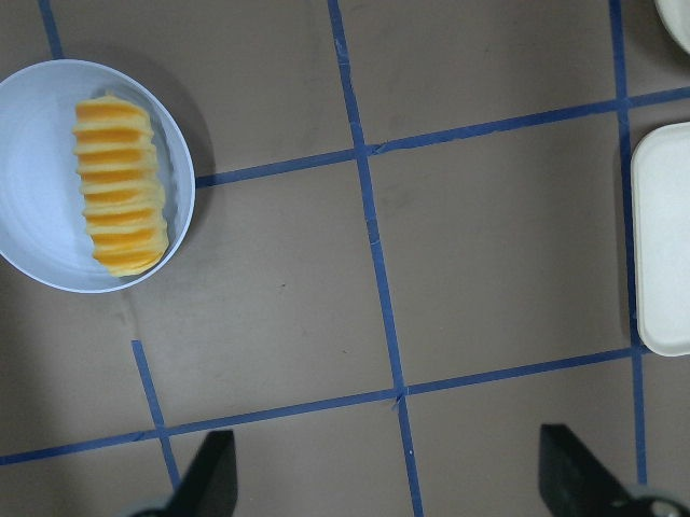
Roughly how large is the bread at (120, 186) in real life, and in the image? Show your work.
True size ≈ 15.1 cm
Edge pixels: (107, 95), (134, 273)
Size in pixels = √((134 − 107)² + (273 − 95)²) = 180 px
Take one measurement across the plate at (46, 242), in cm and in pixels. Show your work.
True size ≈ 19.7 cm
Edge pixels: (97, 64), (97, 292)
Size in pixels = 292 − 64 = 228 px
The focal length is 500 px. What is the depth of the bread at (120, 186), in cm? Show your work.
Distance from the camera = focal length × true size / size in pixels = 500 × 15.1 / 180 = 41.9 cm
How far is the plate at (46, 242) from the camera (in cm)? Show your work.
Distance from the camera = focal length × true size / size in pixels = 500 × 19.7 / 228 = 43.2 cm
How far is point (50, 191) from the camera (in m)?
0.455
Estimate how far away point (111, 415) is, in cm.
50.6
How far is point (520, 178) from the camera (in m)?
0.460
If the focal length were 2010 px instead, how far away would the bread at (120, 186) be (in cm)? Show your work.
Distance from the camera = focal length × true size / size in pixels = 2010 × 15.1 / 180 = 168.6 cm
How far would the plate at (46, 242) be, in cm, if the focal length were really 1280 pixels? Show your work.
Distance from the camera = focal length × true size / size in pixels = 1280 × 19.7 / 228 = 110.6 cm
